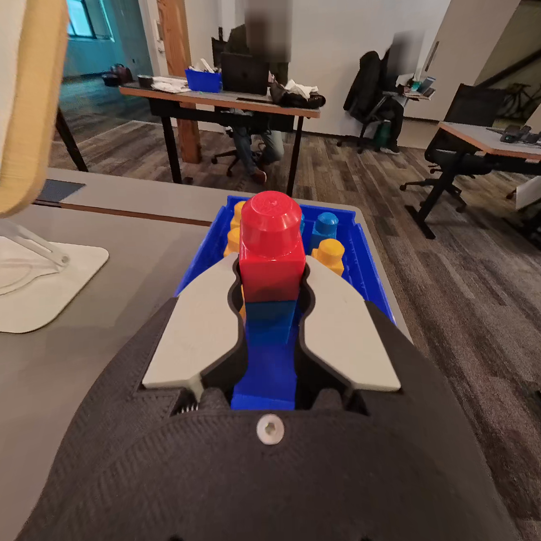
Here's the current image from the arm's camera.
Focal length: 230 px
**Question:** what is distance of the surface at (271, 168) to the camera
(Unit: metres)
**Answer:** approx. 2.86 metres

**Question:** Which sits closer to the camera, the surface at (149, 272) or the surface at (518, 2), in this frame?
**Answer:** the surface at (149, 272)

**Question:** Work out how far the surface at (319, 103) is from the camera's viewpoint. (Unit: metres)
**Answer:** approx. 1.41 metres

